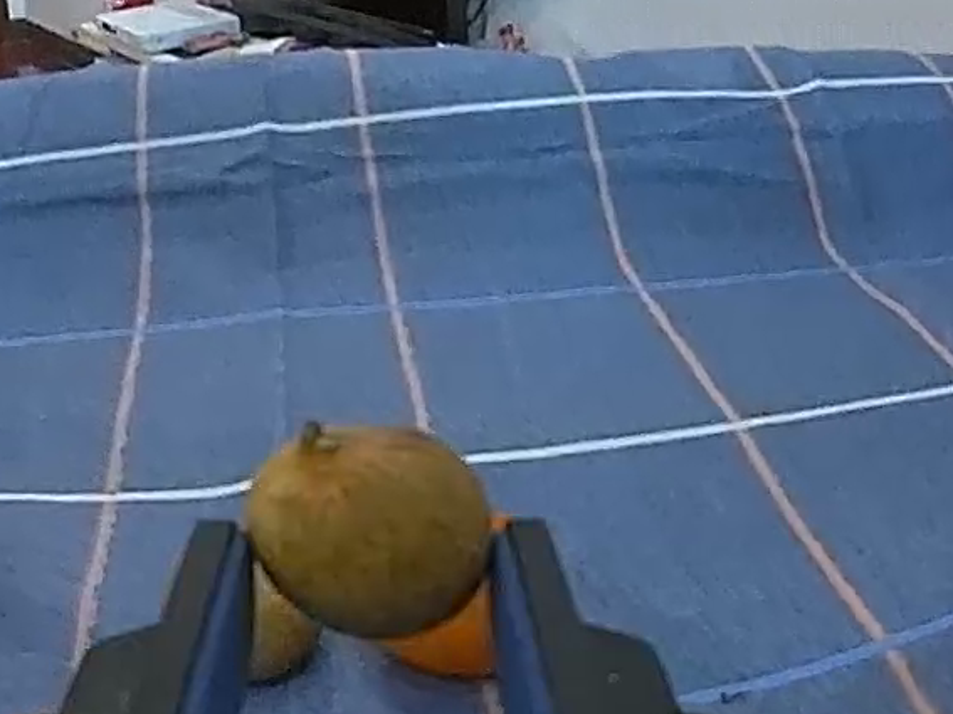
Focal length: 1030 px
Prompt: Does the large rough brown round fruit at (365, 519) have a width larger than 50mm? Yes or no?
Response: No.

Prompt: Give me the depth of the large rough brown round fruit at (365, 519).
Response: 0.112m.

